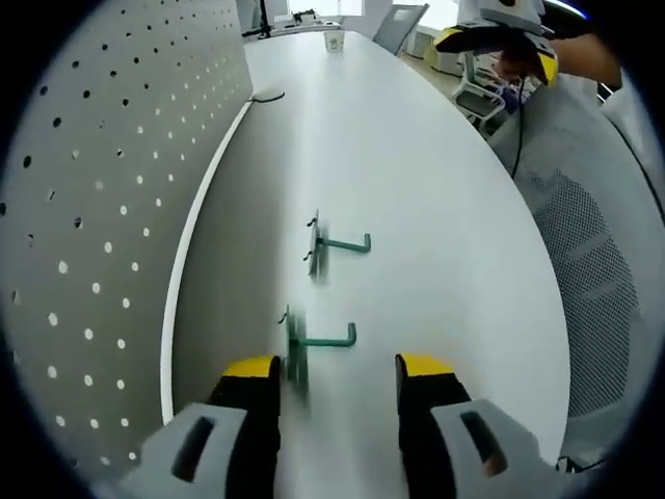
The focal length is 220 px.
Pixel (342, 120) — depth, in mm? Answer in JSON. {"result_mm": 238}
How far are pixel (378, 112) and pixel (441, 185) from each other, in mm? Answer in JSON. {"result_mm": 148}
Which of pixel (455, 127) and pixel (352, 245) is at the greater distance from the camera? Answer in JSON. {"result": "pixel (455, 127)"}
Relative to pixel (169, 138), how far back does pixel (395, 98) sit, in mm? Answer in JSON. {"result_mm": 158}
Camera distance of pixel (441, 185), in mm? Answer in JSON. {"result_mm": 186}
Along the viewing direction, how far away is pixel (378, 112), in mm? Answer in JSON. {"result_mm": 250}
